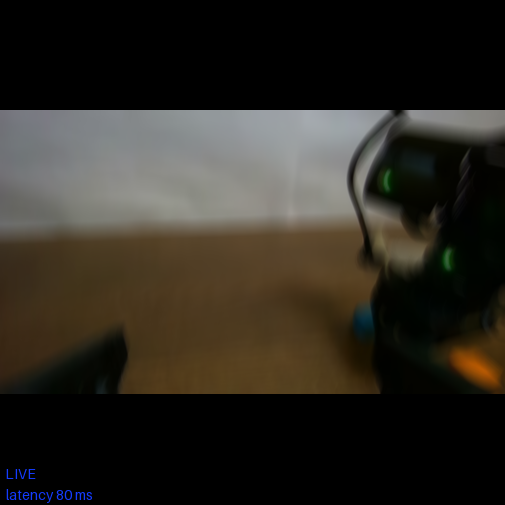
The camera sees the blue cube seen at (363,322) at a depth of 33.7 centimetres.
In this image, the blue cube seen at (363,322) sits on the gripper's right.
